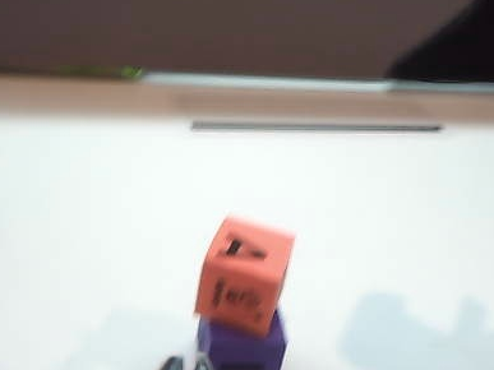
A scanner reads this picture one horizontal line at a time, beginning with the top line. Which of the orange block at pixel (x=249, y=254) or the purple block at pixel (x=247, y=360) does it reach first?
the orange block
Starting a slow upward pan at the bottom of the picture, which would a viewer see before the other: the purple block at pixel (x=247, y=360) or the orange block at pixel (x=249, y=254)?
the purple block
